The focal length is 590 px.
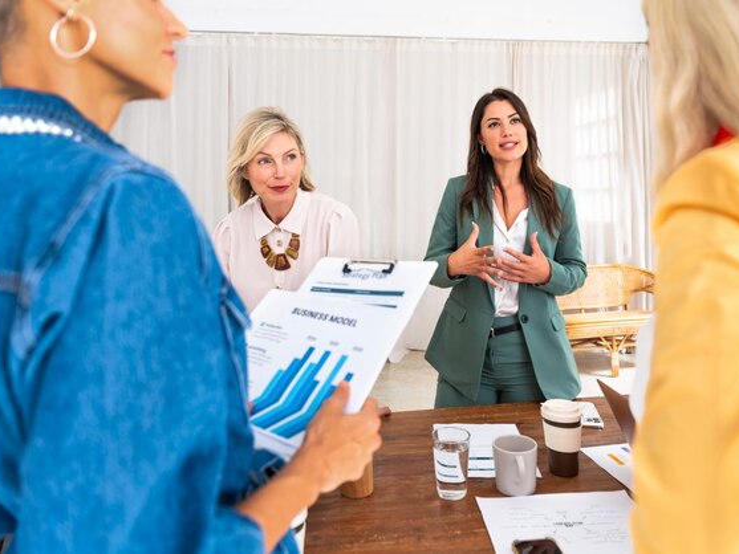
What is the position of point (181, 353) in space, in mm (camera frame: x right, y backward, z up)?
(-163, -509, -66)

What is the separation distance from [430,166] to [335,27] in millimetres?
1665

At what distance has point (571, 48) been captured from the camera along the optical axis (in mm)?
6080

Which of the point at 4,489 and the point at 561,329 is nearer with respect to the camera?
the point at 4,489

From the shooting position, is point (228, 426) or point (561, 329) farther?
point (561, 329)

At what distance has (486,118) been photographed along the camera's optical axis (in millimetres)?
2446

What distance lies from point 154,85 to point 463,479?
3.18ft

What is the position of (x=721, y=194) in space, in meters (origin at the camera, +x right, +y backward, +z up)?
(0.35, -0.59, 0.08)

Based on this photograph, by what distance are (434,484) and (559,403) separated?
37 centimetres

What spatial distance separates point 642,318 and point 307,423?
4905 millimetres

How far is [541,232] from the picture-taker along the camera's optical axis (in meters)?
2.25

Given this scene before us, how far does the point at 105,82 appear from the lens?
613mm

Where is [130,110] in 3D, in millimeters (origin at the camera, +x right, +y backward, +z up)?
(-2319, -5715, 1618)

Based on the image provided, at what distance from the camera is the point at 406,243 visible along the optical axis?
602 centimetres

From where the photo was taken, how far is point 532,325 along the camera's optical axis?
2142 mm

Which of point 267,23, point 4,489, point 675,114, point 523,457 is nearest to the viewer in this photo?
point 4,489

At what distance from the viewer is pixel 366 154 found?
19.4 feet

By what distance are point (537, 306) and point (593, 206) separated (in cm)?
451

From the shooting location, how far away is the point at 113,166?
509 millimetres

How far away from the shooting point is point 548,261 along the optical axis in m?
2.11

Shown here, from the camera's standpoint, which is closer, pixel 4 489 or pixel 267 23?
pixel 4 489

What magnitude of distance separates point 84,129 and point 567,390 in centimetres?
185

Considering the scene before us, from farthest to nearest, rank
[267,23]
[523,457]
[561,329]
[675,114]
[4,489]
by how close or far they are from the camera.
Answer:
[267,23], [561,329], [523,457], [675,114], [4,489]
